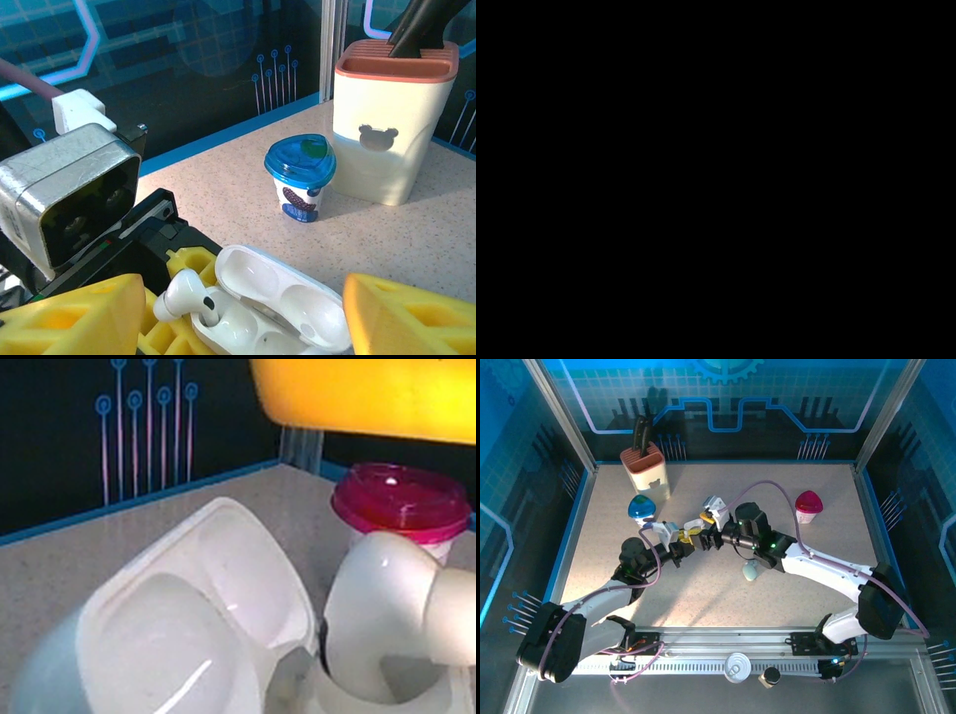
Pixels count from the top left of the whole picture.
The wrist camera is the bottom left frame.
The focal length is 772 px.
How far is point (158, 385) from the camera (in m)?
0.736
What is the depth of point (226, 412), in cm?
82.9
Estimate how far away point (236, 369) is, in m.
0.816
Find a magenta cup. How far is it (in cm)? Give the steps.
Pixel: (402, 499)
Edges: (334, 489), (468, 517)
Span in pixels = √((468 - 334)² + (517 - 489)²) = 137 px
Physical span ≈ 9.1 cm
Depth = focal length × physical span / span in pixels = 772 × 9.1 / 137 = 51.3 cm
